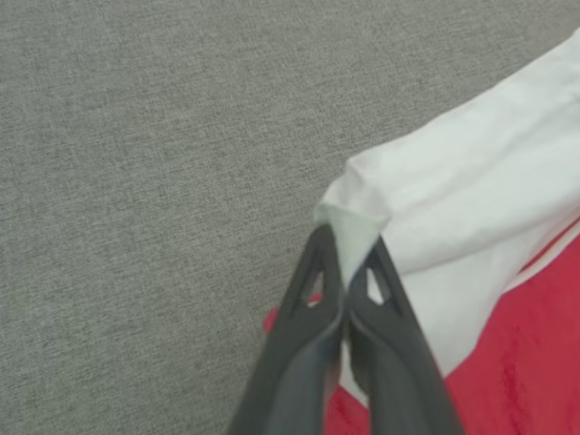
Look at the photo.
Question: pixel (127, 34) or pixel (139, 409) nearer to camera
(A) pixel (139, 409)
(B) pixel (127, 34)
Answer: A

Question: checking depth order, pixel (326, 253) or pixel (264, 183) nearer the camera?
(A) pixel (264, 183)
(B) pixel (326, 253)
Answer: B

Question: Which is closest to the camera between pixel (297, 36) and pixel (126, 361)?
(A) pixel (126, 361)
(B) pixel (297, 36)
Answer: A

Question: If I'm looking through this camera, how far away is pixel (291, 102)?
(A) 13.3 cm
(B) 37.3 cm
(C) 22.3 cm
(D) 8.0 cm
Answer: C

